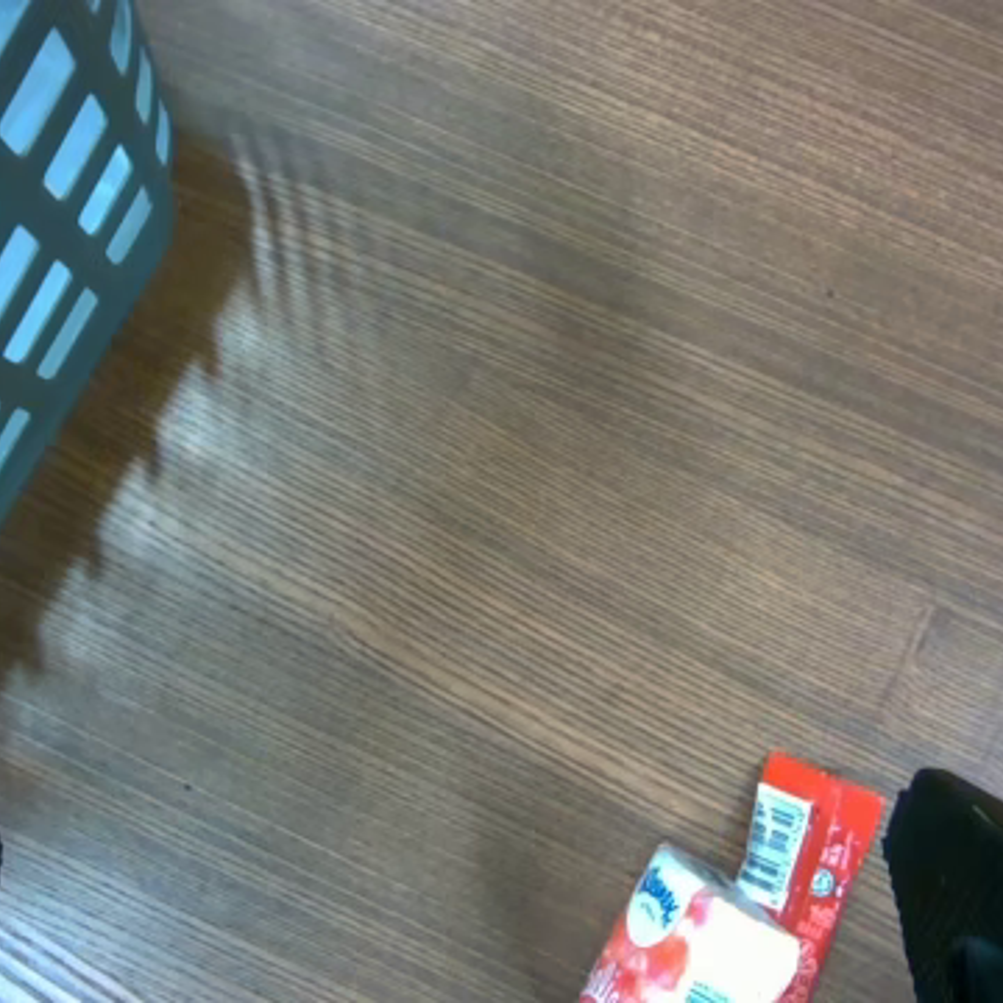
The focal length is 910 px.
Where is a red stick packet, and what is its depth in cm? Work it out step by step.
Location: (814, 826)
Endpoints: (744, 862), (843, 902)
Size in the image = √((843 − 744)² + (902 − 862)²) = 107 px
Physical size ≈ 3.1 cm
Depth = focal length × physical size / size in the image = 910 × 3.1 / 107 = 26.4 cm
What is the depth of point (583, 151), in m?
0.299
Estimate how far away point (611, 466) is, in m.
0.288
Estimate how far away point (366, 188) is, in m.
0.298
